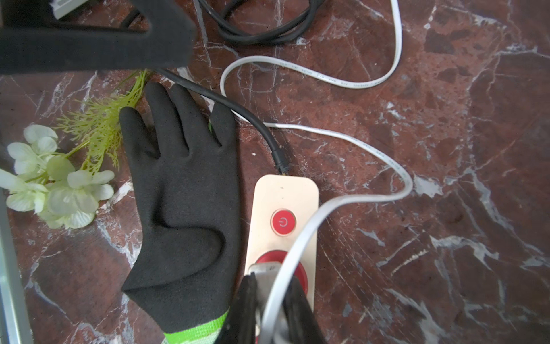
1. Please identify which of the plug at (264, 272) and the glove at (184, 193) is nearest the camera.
The plug.
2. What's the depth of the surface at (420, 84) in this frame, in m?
0.178 meters.
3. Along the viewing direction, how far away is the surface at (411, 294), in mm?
140 millimeters.
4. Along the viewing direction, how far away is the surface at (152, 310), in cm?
14.0 centimeters.
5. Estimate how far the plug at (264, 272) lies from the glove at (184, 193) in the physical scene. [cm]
10.9 centimeters.
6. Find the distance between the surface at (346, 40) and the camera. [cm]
19.8 centimeters.
